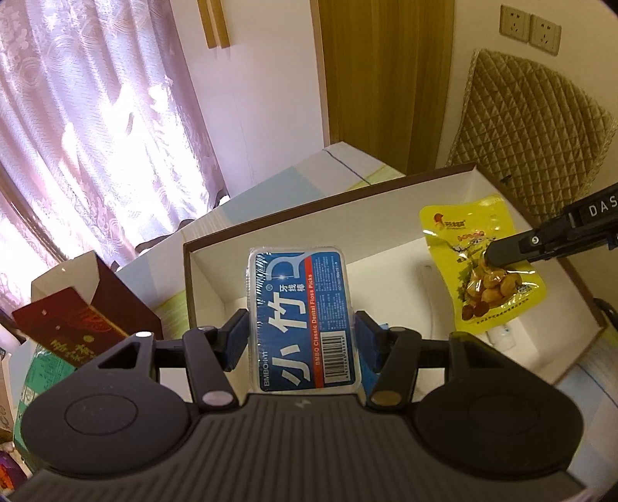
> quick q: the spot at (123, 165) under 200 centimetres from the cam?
yes
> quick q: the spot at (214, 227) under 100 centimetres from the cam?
yes
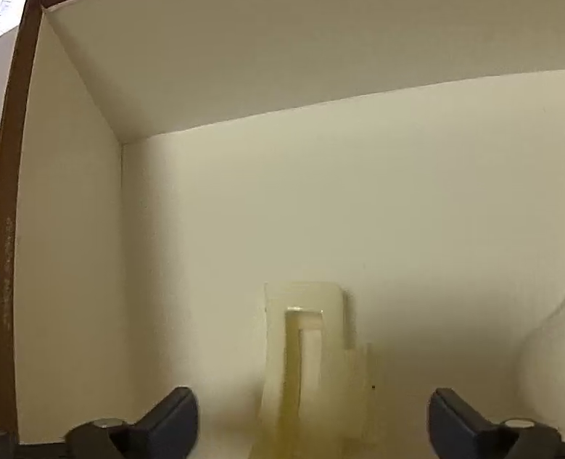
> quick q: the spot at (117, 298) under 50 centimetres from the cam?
yes
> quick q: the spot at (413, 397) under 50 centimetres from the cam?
yes
